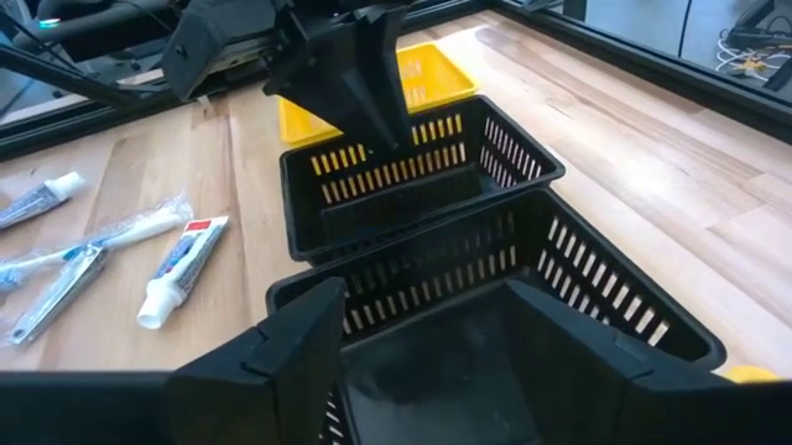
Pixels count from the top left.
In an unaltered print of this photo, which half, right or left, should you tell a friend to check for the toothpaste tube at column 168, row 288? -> left
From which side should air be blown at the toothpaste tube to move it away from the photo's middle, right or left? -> right
